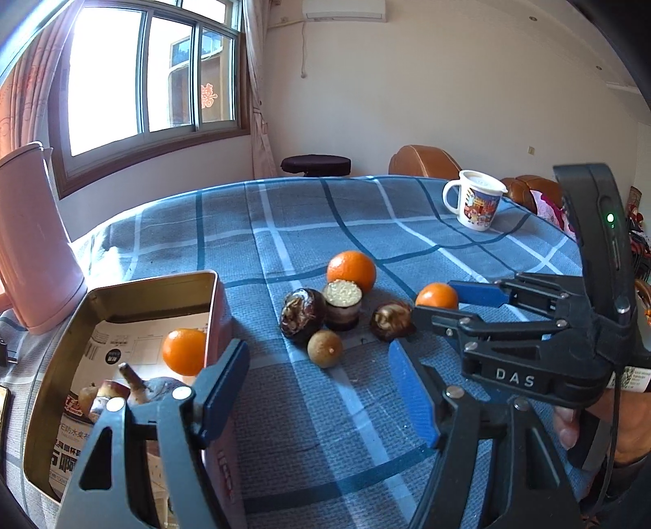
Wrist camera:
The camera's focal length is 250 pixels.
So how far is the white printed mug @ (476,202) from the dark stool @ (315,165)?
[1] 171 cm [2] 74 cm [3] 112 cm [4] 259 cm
[1] 171 cm

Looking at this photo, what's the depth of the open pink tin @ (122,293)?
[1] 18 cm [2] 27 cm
[1] 18 cm

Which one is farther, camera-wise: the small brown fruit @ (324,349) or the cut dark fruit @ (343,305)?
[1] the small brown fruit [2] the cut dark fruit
[2] the cut dark fruit

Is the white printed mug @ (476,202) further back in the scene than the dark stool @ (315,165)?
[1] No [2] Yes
[1] No

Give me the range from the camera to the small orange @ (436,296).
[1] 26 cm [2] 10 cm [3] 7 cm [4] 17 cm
[4] 17 cm

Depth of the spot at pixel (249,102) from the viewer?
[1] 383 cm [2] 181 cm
[2] 181 cm

